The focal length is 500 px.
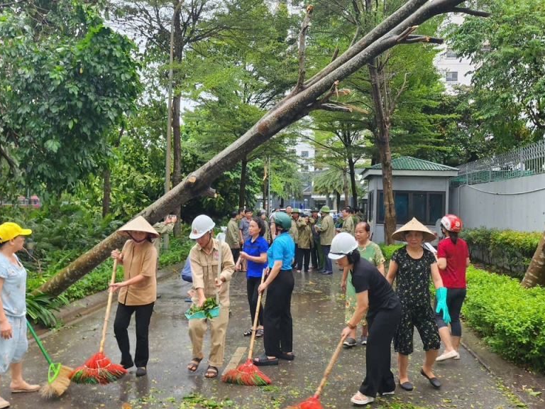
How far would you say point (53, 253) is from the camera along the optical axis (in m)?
11.2

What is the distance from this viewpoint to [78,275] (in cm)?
716

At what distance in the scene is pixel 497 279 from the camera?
813cm

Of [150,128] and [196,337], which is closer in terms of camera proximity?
[196,337]

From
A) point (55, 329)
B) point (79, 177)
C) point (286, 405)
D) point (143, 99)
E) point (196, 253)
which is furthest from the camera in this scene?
point (143, 99)

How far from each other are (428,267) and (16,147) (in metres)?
8.00

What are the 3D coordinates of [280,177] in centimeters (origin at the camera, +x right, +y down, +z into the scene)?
(64, -209, 3934)

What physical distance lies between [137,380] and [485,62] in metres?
16.1

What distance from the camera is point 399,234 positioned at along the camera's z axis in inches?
205

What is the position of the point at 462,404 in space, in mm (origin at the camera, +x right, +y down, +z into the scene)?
(1769, 1861, 4662)

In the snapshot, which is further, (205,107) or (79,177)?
(205,107)

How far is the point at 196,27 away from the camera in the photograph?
16.8 metres

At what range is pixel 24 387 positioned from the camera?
15.9ft

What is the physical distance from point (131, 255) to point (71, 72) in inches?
190

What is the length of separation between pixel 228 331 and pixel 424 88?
1296 cm

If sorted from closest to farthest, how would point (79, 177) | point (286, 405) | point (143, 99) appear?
point (286, 405), point (79, 177), point (143, 99)

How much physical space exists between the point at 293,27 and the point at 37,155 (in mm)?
10851

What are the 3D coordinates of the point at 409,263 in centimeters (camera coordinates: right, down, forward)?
(140, 60, 509)

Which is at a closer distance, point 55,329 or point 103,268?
point 55,329

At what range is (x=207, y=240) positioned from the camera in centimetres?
559

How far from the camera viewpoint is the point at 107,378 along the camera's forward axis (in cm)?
512

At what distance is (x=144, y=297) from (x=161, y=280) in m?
7.38

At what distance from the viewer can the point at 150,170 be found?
75.8 ft
